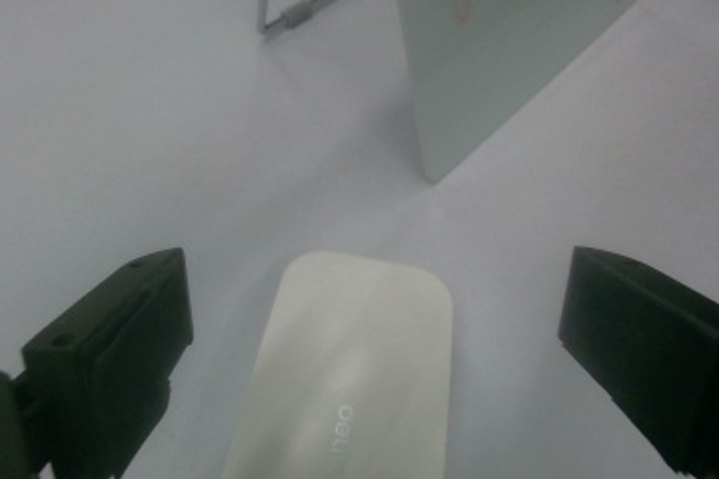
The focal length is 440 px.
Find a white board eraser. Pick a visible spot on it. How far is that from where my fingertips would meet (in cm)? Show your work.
Where the fingertips would meet: at (370, 268), depth: about 11.4 cm
White board eraser: at (344, 420), depth: about 13.6 cm
Ahead = object depth - fingertip depth = 13.6 - 11.4 = 2.2 cm
Right of the fingertips: about -0.6 cm
Down from the fingertips: about 4.9 cm
Total distance = sqrt(ahead^2 + right^2 + down^2) = sqrt(2.2^2 + (-0.6)^2 + 4.9^2) = 5.4 cm
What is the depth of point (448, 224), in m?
0.20
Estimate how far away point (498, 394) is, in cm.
16.3
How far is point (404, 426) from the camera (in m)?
0.13
